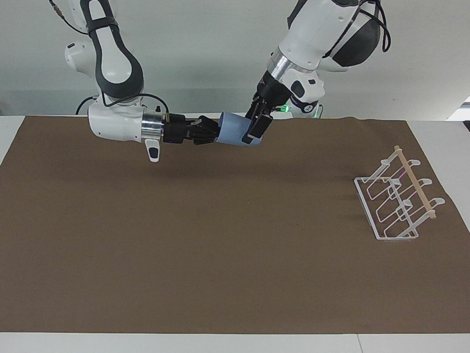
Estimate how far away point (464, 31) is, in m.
1.63
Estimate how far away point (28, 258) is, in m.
0.89
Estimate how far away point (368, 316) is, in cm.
81.0
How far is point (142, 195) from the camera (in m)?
1.02
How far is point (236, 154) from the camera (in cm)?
113.6
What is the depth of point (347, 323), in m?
0.80
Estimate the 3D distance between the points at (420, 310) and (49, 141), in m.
1.33
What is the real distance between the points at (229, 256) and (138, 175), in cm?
42.8
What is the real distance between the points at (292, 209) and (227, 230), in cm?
23.3
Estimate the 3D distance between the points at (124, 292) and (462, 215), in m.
1.11
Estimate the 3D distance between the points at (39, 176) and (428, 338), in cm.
126.9
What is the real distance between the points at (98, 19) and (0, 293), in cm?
76.1
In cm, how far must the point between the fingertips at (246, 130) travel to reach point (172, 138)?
18.6
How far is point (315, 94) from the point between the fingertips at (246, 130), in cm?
20.8
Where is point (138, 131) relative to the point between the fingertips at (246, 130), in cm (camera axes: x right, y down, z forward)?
-26.3, 0.6, -3.2
